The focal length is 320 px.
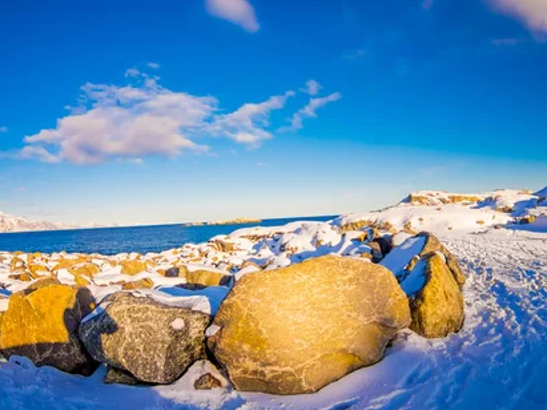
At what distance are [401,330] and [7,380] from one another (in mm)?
7194

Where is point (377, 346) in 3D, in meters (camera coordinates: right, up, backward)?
(1.72, -2.44, -5.71)

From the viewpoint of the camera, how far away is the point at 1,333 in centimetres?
582

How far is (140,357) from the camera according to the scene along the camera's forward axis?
17.4ft

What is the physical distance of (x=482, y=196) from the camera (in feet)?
146

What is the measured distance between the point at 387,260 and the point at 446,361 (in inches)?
180

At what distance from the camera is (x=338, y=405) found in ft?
15.5

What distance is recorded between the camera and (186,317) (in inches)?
227

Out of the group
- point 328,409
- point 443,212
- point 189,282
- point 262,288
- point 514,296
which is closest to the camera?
point 328,409

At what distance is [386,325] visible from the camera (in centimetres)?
592

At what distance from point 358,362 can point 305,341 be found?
99cm

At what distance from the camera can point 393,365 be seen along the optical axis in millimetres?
5423

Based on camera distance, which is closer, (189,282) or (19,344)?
(19,344)

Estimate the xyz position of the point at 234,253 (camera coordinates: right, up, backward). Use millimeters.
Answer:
(-3334, -4095, -26188)

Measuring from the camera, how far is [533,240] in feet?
49.0

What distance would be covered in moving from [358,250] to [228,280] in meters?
5.55

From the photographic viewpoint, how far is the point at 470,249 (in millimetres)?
13610

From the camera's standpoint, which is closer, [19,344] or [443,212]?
[19,344]

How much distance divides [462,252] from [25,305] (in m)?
13.9

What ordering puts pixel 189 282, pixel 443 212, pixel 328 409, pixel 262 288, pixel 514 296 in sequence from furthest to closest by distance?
pixel 443 212, pixel 189 282, pixel 514 296, pixel 262 288, pixel 328 409

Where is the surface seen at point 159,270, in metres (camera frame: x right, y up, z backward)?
(-5.66, -3.28, -15.03)

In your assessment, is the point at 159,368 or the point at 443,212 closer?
the point at 159,368

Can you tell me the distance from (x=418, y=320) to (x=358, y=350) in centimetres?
142
